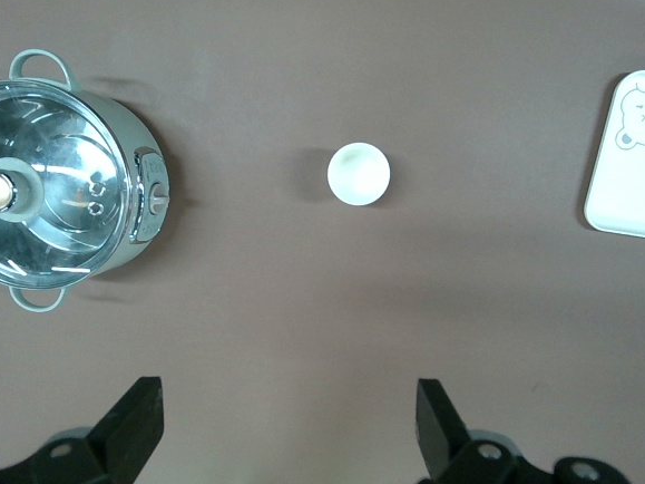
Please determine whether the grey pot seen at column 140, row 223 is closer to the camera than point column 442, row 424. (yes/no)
No
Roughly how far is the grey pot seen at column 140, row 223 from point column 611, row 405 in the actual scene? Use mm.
740 millimeters
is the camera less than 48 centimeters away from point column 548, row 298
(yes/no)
No
